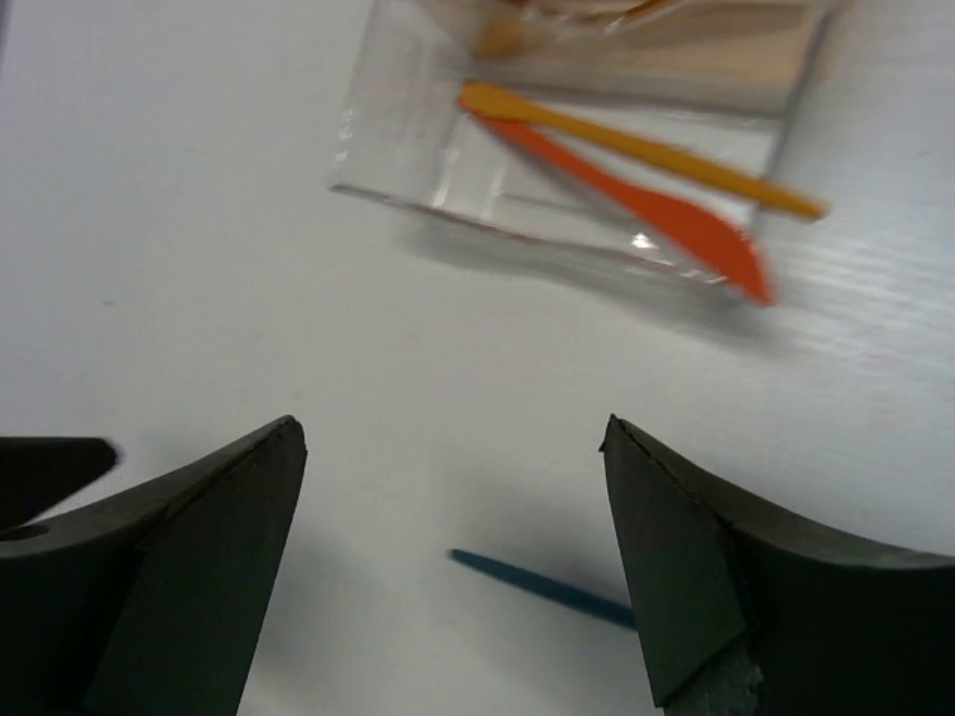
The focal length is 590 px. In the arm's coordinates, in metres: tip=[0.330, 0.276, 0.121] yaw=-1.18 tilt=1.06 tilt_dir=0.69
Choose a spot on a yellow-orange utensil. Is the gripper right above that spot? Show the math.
Yellow-orange utensil: pixel (488, 100)
Spot straight below the gripper: (582, 428)
Gap right in the image ≈ -0.032 m
Gap up in the image ≈ 0.141 m
Image right, in the arm's axes = (cos(yaw), sin(yaw)) = (cos(-1.18), sin(-1.18)) = (0.381, -0.925)
Image up, in the arm's axes = (-sin(yaw), cos(yaw)) = (0.925, 0.381)
Move = gap right × image right + gap up × image up = -0.032 × (0.381, -0.925) + 0.141 × (0.925, 0.381) = (0.118, 0.083) m
New position = tip + move = (0.330, 0.276) + (0.118, 0.083) = (0.448, 0.359) m
Length of the move = √(0.118² + 0.083²) = 0.144 m
Lined up (within 0.02 m)? 0.144 ≥ 0.02, so no
